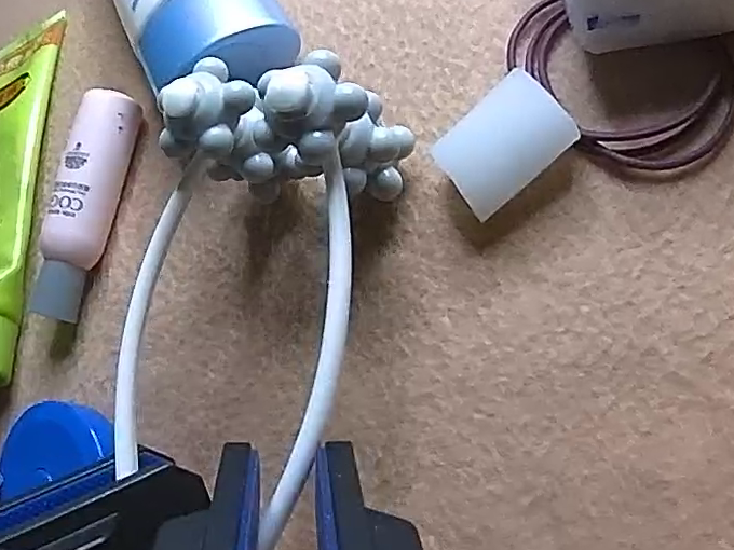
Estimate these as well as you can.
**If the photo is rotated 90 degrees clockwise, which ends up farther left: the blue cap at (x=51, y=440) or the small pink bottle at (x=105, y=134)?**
The blue cap

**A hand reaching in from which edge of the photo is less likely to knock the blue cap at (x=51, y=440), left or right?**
Right

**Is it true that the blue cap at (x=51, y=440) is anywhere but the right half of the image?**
Yes

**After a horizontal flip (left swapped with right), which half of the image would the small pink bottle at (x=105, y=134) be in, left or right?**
Right

